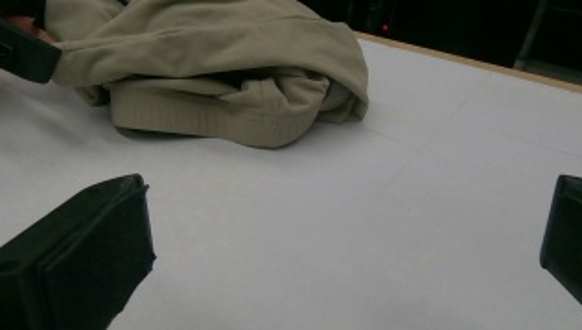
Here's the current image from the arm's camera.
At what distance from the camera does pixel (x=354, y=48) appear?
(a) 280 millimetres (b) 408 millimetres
a
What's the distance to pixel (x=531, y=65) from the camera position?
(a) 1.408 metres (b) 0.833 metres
a
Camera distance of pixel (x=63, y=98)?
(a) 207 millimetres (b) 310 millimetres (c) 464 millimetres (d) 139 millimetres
b
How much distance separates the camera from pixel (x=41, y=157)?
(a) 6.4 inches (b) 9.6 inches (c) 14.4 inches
b
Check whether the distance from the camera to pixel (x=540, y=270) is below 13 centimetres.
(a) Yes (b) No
b
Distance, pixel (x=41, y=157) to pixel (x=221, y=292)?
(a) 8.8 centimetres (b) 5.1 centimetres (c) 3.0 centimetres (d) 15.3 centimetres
d
